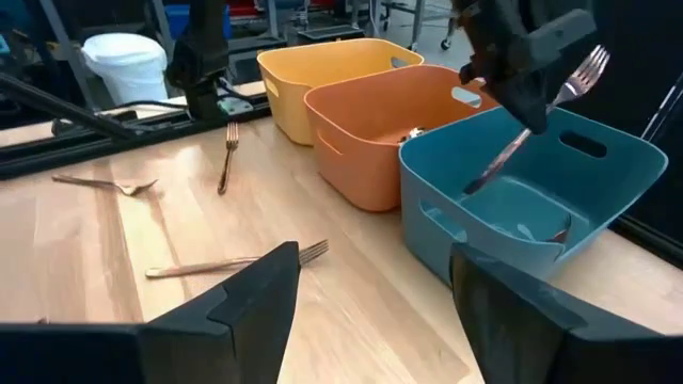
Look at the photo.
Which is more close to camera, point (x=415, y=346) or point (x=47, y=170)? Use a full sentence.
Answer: Looking at point (x=415, y=346) and point (x=47, y=170), the camera sits closer to point (x=415, y=346).
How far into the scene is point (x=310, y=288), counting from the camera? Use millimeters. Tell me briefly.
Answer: The range from the camera to point (x=310, y=288) is 369 millimetres.
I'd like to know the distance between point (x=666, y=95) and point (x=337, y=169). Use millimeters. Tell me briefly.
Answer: As the crow flies, point (x=666, y=95) to point (x=337, y=169) is 1209 millimetres.
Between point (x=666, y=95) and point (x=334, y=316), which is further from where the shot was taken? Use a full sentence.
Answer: Comparing how far point (x=334, y=316) and point (x=666, y=95) are from the camera, the farther is point (x=666, y=95).
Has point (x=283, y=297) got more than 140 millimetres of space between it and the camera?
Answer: no
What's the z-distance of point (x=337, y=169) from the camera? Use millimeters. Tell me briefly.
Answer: The depth at point (x=337, y=169) is 461 millimetres.
